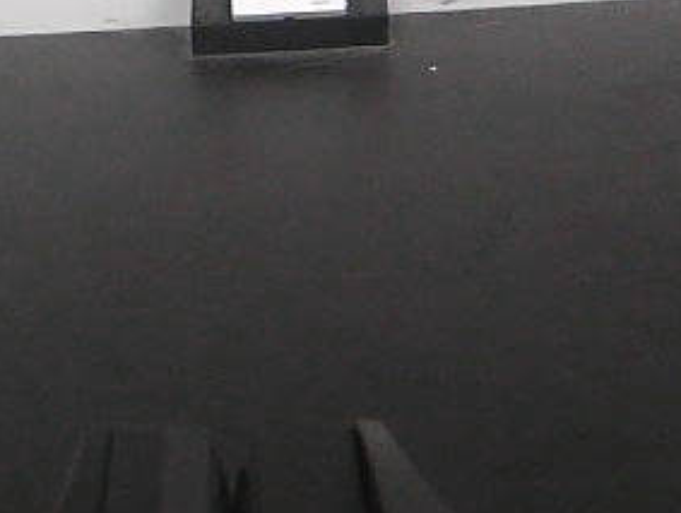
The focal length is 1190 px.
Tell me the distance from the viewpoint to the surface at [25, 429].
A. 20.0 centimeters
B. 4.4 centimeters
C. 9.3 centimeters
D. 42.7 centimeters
D. 42.7 centimeters
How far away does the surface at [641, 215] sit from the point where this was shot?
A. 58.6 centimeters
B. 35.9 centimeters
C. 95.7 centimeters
A. 58.6 centimeters
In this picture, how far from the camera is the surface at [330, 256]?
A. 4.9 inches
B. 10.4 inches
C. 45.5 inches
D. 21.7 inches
D. 21.7 inches
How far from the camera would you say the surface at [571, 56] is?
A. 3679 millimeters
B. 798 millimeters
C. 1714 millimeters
B. 798 millimeters
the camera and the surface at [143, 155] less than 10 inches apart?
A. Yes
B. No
B. No
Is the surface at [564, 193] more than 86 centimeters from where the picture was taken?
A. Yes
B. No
B. No
